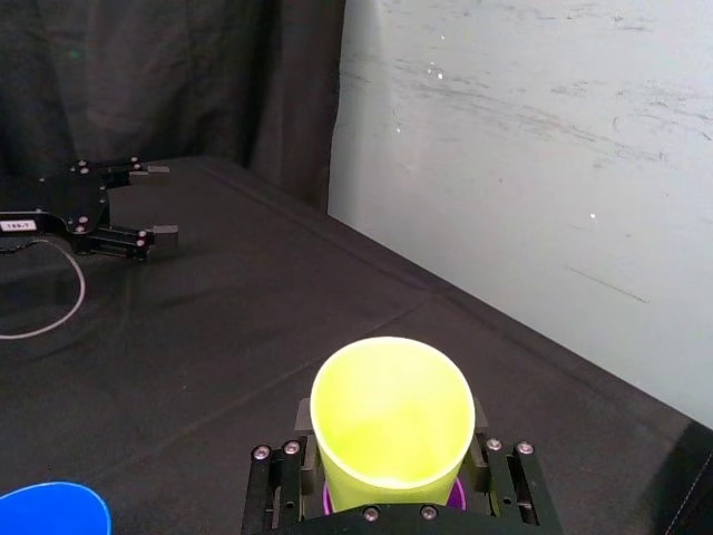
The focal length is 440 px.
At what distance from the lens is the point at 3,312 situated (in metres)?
0.404

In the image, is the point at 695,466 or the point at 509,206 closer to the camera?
the point at 695,466

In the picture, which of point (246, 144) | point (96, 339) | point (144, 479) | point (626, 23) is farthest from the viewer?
point (246, 144)

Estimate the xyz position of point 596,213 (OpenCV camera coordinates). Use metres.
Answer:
(0.330, -0.086, 0.611)

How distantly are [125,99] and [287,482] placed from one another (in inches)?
30.14

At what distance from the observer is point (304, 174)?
2.928 feet

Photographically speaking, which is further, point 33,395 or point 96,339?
point 96,339

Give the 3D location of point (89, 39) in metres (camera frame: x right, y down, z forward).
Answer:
(-0.412, -0.357, 0.660)

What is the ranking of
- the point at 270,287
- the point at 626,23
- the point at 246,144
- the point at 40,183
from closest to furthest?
the point at 40,183, the point at 270,287, the point at 626,23, the point at 246,144

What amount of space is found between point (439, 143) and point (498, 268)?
0.806 feet

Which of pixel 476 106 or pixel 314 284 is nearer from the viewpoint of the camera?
pixel 314 284

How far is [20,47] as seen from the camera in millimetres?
634

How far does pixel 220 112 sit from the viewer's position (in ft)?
2.622

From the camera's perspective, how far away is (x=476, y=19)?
2.181ft

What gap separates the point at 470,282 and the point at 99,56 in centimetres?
72.1

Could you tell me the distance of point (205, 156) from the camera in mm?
829

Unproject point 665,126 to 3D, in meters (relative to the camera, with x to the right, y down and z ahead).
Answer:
(0.366, -0.178, 0.522)

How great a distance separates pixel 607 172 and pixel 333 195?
627 mm

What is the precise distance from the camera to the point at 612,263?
0.614 m

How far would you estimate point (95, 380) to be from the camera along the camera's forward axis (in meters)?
0.344

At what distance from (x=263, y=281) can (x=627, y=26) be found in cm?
52.7

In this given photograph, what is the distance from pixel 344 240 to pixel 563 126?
34.8 cm

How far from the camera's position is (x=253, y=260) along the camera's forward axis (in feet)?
1.711
